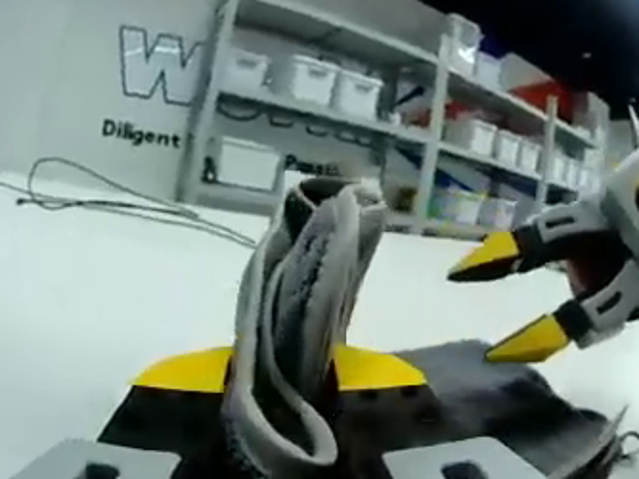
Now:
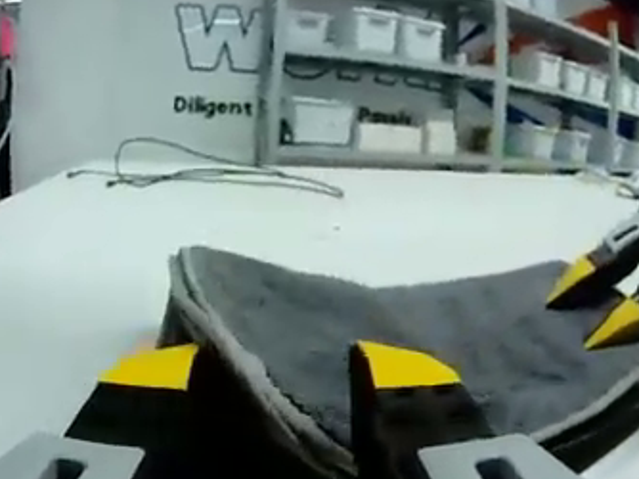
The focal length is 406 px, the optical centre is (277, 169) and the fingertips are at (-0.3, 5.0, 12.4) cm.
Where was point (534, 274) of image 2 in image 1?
[448, 355]
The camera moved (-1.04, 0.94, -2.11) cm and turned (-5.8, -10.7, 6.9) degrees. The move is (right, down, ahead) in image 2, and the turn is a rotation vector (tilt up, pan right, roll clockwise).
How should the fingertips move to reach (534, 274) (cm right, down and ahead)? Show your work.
In image 1: (448, 355)
Lens distortion: too large to triangulate
Estimated depth ≈ 27.8 cm
Right of the camera ≈ 21.2 cm
Down from the camera ≈ 8.7 cm
Offset = (right, down, depth) − fingertips = (21.2, 8.7, 27.8) − (-0.3, 5.0, 12.4) = (21.5, 3.7, 15.4) cm
Is that point where the fingertips would close? no
